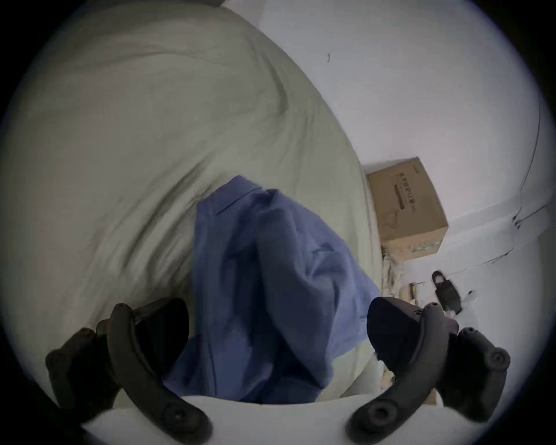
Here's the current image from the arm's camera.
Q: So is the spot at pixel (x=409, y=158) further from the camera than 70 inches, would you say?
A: nope
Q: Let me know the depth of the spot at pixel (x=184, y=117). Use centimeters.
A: approx. 10.4 centimeters
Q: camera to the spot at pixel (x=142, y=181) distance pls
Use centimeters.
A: approx. 7.5 centimeters
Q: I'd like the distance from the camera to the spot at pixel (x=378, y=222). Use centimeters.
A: approx. 97.9 centimeters
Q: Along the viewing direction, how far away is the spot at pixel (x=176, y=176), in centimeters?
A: approx. 9.4 centimeters
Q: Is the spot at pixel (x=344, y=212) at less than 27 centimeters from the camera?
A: nope
